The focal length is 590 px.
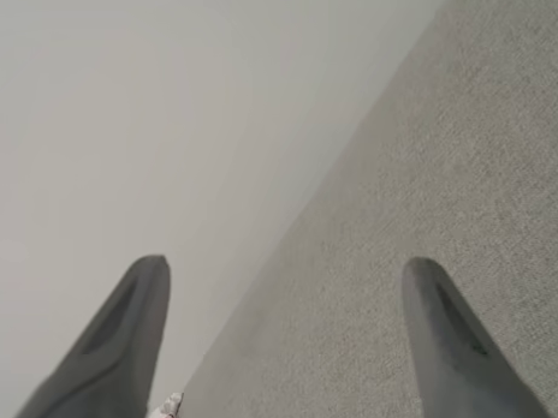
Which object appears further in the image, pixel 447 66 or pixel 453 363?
pixel 447 66

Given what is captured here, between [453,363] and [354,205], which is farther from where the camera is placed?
[354,205]

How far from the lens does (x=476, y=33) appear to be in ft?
0.944

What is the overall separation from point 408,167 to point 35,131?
0.419m

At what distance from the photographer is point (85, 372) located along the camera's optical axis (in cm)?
8.2

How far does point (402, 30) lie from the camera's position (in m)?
0.518

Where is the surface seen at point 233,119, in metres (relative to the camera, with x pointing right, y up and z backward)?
(-0.045, 0.088, -0.584)

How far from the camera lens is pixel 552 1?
0.234 m

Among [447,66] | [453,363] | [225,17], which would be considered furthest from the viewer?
[225,17]

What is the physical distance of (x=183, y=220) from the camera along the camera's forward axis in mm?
668

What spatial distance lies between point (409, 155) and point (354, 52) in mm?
243

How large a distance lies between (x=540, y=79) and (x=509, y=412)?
182 millimetres

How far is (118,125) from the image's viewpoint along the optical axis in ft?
1.929

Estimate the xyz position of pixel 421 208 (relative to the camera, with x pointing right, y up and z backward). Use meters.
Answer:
(0.069, 0.000, -0.292)

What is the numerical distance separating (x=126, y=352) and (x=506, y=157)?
0.192 metres

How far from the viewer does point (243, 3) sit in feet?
1.662

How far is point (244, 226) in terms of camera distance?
0.677 meters

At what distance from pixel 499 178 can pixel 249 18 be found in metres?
0.337

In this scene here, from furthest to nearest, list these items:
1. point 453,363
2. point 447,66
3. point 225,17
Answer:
point 225,17 → point 447,66 → point 453,363

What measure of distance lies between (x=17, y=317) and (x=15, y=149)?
26.4 cm

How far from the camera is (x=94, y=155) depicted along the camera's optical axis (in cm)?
61.1

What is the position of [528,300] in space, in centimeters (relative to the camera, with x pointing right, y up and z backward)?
(8.6, -3.1, -20.7)

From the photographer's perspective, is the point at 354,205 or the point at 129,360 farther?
the point at 354,205
